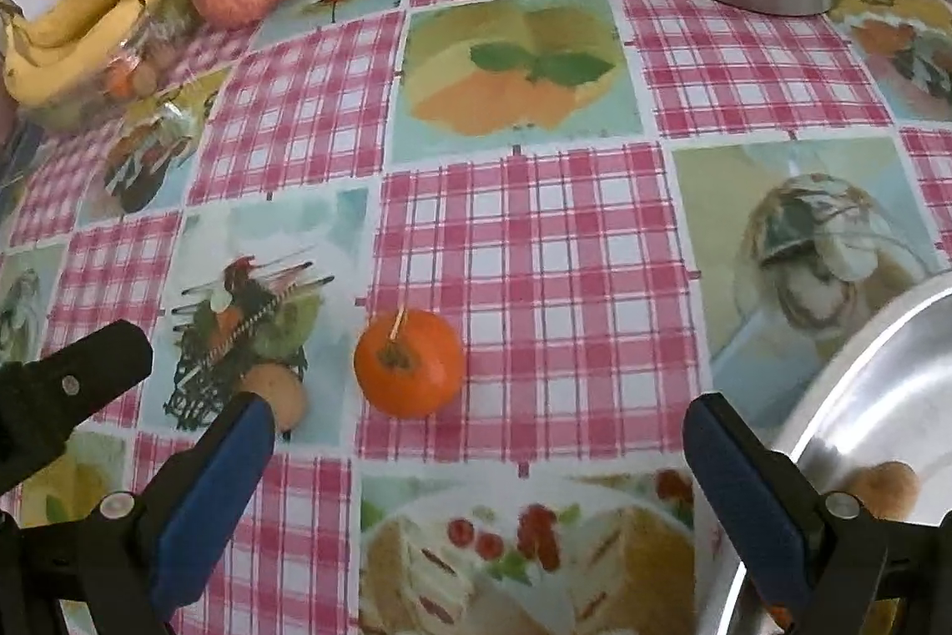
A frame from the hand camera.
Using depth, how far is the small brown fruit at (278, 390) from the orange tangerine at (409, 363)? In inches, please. 2in
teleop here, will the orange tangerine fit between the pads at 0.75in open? no
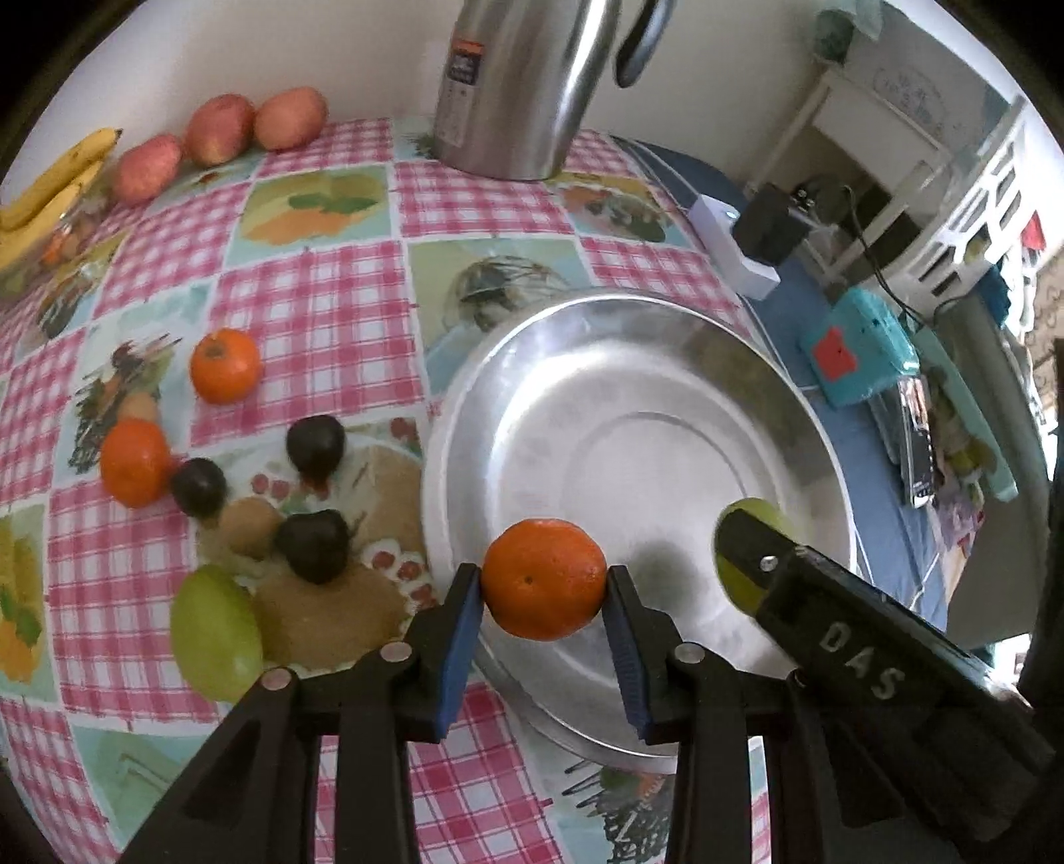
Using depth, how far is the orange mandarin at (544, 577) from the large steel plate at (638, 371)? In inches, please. 6in
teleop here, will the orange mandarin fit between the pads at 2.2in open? yes
